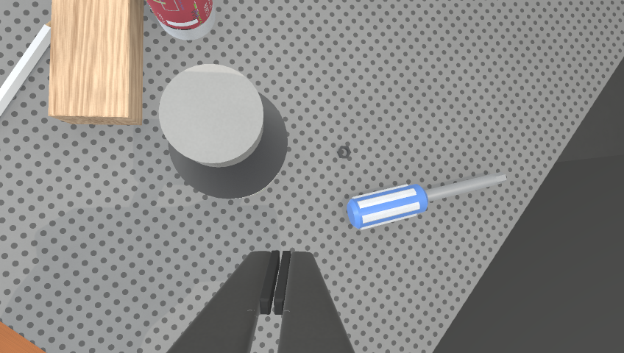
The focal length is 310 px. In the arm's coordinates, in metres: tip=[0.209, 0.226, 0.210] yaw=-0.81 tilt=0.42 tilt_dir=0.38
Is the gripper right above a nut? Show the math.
Nut: pixel (347, 151)
Spot straight below the gripper: (270, 218)
Offset right in the picture ≈ 0.062 m
Offset up in the picture ≈ 0.055 m
Picture right, in the arm's axes = (cos(yaw), sin(yaw)) = (cos(-0.81), sin(-0.81)) = (0.689, -0.724)
Picture up, in the arm's axes = (-sin(yaw), cos(yaw)) = (0.724, 0.689)
Move = offset right · picture right + offset up · picture up = 0.062 · (0.689, -0.724) + 0.055 · (0.724, 0.689) = (0.083, -0.007) m
New position = tip + move = (0.209, 0.226) + (0.083, -0.007) = (0.292, 0.219) m
Distance to move = √(0.083² + (-0.007)²) = 0.083 m
Lined up (within 0.02 m)? 0.083 ≥ 0.02, so no
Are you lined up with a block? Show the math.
Block: pixel (96, 62)
Spot straight below the gripper: (270, 218)
Offset right in the picture ≈ -0.118 m
Offset up in the picture ≈ 0.107 m
Picture right, in the arm's axes = (cos(yaw), sin(yaw)) = (cos(-0.81), sin(-0.81)) = (0.689, -0.724)
Picture up, in the arm's axes = (-sin(yaw), cos(yaw)) = (0.724, 0.689)
Move = offset right · picture right + offset up · picture up = -0.118 · (0.689, -0.724) + 0.107 · (0.724, 0.689) = (-0.004, 0.159) m
New position = tip + move = (0.209, 0.226) + (-0.004, 0.159) = (0.205, 0.385) m
Distance to move = √((-0.004)² + 0.159²) = 0.159 m
Lined up (within 0.02 m)? 0.159 ≥ 0.02, so no
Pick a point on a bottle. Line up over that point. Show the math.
Bottle: pixel (222, 132)
Spot straight below the gripper: (270, 218)
Offset right in the picture ≈ -0.018 m
Offset up in the picture ≈ 0.038 m
Picture right, in the arm's axes = (cos(yaw), sin(yaw)) = (cos(-0.81), sin(-0.81)) = (0.689, -0.724)
Picture up, in the arm's axes = (-sin(yaw), cos(yaw)) = (0.724, 0.689)
Move = offset right · picture right + offset up · picture up = -0.018 · (0.689, -0.724) + 0.038 · (0.724, 0.689) = (0.015, 0.039) m
New position = tip + move = (0.209, 0.226) + (0.015, 0.039) = (0.224, 0.265) m
Distance to move = √(0.015² + 0.039²) = 0.042 m
Already lined up (within 0.02 m)? 0.042 ≥ 0.02, so no
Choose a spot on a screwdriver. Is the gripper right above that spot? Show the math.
Screwdriver: pixel (408, 201)
Spot straight below the gripper: (270, 218)
Offset right in the picture ≈ 0.104 m
Offset up in the picture ≈ 0.016 m
Picture right, in the arm's axes = (cos(yaw), sin(yaw)) = (cos(-0.81), sin(-0.81)) = (0.689, -0.724)
Picture up, in the arm's axes = (-sin(yaw), cos(yaw)) = (0.724, 0.689)
Move = offset right · picture right + offset up · picture up = 0.104 · (0.689, -0.724) + 0.016 · (0.724, 0.689) = (0.083, -0.064) m
New position = tip + move = (0.209, 0.226) + (0.083, -0.064) = (0.292, 0.162) m
Distance to move = √(0.083² + (-0.064)²) = 0.105 m
Lined up (within 0.02 m)? 0.105 ≥ 0.02, so no
